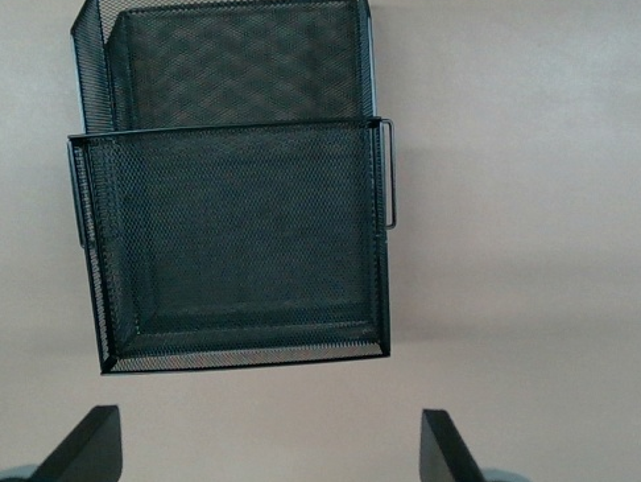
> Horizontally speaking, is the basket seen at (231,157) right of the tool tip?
No
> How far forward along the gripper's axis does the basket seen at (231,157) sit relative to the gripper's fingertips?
Roughly 39.6 centimetres.
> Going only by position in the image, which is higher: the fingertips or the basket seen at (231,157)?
The basket seen at (231,157).
